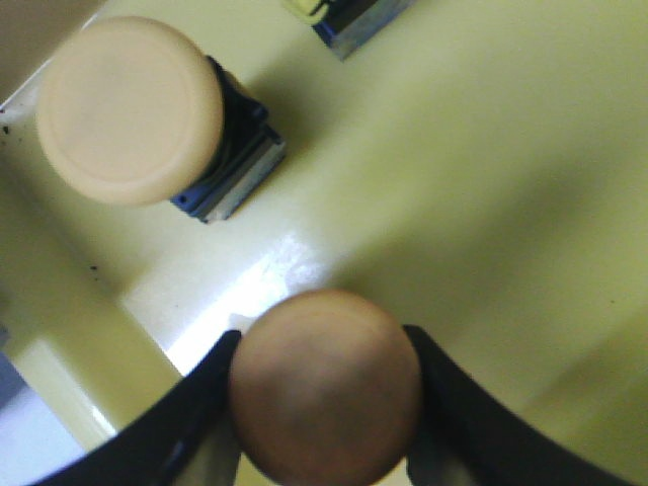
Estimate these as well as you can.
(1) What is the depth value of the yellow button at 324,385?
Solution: 3.5 inches
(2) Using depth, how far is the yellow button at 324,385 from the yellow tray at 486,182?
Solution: 4.2 inches
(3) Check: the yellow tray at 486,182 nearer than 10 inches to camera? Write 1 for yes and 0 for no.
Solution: 1
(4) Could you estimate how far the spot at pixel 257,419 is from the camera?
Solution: 3.5 inches
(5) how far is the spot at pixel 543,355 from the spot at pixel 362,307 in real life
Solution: 3.9 inches
